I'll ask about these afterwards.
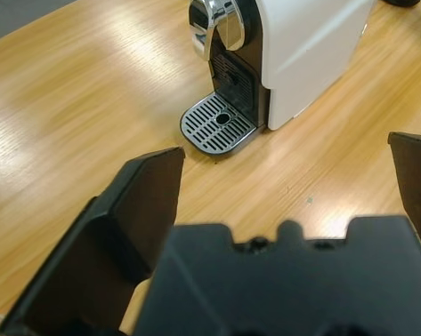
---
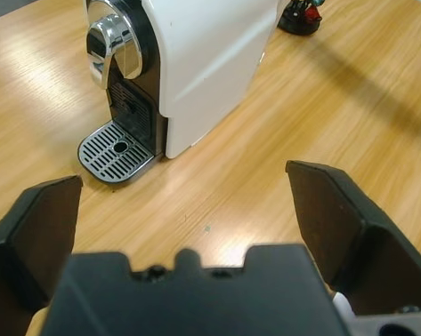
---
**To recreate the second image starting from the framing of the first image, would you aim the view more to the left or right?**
right

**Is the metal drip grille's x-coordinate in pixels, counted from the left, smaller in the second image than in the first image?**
yes

